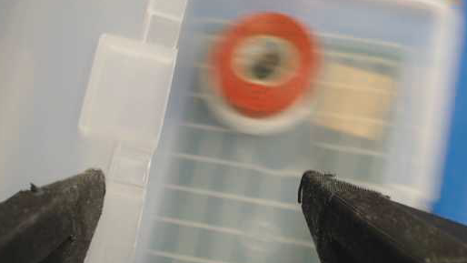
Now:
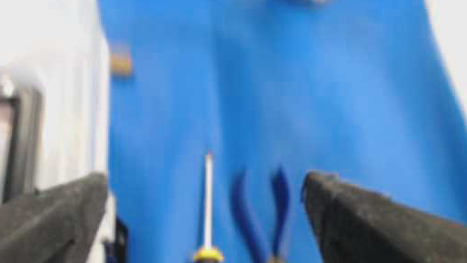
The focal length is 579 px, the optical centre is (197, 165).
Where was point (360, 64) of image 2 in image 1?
out of view
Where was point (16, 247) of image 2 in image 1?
on the gripper
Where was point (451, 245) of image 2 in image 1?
on the gripper
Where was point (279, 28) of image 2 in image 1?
out of view
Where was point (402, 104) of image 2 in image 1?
out of view
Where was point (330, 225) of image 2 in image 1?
on the gripper
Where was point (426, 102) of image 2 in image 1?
out of view
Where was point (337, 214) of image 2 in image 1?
on the gripper
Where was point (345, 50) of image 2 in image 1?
out of view
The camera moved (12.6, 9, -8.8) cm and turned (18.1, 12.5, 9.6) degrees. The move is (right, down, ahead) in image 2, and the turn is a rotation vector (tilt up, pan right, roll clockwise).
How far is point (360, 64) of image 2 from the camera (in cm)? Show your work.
In image 1: out of view, so can't triangulate
Depth ≈ 53.3 cm
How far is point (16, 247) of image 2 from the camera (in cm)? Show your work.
In image 1: it moves with the camera, so can't triangulate
Depth ≈ 10.8 cm
